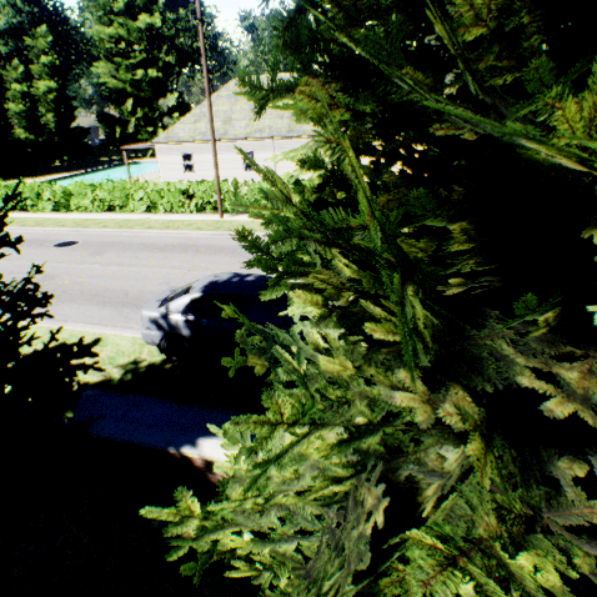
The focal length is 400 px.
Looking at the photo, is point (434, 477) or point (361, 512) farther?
point (434, 477)

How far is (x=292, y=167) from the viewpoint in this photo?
2829cm

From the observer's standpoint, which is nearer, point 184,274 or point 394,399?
point 394,399

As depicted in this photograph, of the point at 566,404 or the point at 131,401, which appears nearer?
the point at 566,404

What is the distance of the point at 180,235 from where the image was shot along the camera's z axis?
1813 cm

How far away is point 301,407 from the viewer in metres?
2.14

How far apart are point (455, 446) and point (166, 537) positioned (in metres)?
4.44

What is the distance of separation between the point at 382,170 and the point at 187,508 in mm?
2435

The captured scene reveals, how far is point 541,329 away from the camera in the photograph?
5.46 feet

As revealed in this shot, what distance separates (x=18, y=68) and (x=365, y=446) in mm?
58103

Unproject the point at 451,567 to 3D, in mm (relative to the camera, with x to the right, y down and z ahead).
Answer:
(448, 795, 1312)

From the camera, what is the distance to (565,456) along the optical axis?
180 cm

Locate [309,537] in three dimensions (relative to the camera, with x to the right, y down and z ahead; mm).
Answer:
(56, 1581, 2840)

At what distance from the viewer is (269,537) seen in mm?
3018

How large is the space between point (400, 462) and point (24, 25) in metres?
68.7

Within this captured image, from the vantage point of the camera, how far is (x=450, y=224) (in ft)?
4.69

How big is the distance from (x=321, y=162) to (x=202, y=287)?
22.8 feet

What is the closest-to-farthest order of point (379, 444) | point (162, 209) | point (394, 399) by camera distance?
point (394, 399) < point (379, 444) < point (162, 209)

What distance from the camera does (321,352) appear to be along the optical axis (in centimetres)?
276

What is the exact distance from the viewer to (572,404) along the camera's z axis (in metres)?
1.36

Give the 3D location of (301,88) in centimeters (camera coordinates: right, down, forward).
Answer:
(1, -80, 145)

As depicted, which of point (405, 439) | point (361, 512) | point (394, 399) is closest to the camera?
point (394, 399)

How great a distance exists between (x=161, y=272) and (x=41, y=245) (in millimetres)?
8022
